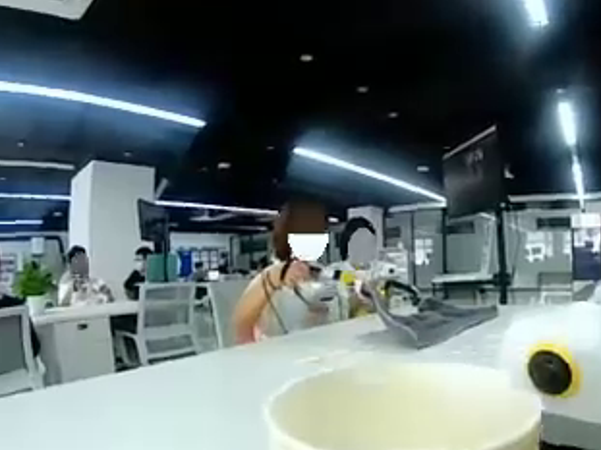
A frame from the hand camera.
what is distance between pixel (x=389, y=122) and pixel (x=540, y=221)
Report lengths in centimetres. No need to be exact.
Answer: approximately 261 cm
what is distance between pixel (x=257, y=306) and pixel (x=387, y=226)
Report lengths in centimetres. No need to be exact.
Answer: approximately 484 cm
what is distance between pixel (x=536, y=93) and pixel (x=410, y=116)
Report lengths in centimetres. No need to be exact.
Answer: approximately 139 cm
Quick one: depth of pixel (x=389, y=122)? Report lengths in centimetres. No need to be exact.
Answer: approximately 449 cm
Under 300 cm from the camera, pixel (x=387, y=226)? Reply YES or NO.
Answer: NO
